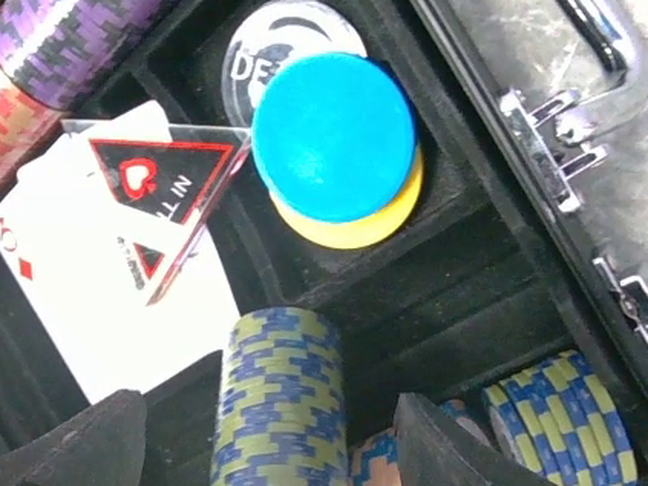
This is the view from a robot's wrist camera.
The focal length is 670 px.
Can you estimate how wide the blue disc near 331,117 actually is?
(A) 13.7 centimeters
(B) 8.3 centimeters
(C) 5.0 centimeters
(D) 22.9 centimeters
(C)
distance from camera to the yellow disc near 363,232?
(A) 35.1 centimeters
(B) 20.8 centimeters
(B)
